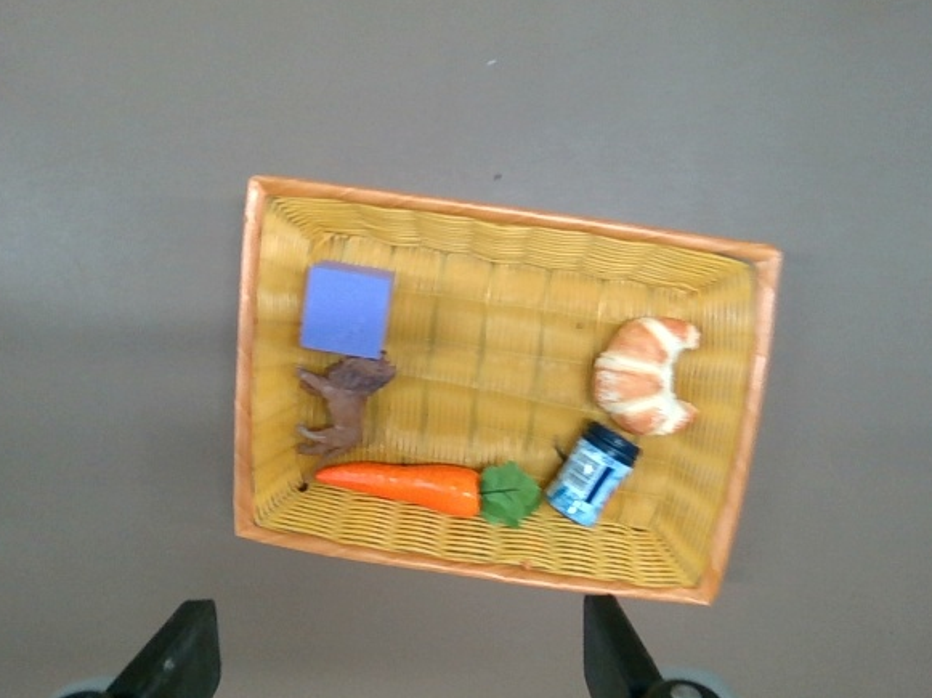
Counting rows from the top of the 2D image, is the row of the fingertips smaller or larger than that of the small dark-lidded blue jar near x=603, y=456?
larger
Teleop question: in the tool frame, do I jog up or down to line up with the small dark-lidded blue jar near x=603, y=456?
down
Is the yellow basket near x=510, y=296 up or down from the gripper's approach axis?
up
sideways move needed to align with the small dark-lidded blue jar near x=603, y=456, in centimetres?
right 14.0 cm
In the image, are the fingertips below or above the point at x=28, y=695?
above
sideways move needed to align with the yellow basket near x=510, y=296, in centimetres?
right 6.9 cm
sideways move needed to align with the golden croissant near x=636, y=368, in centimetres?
right 16.1 cm
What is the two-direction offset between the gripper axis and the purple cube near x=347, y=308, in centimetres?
left 5.8 cm, up 7.7 cm
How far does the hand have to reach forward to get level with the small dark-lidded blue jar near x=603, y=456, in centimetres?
about 32.4 cm
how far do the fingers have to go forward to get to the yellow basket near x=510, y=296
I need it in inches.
about 14.3 in
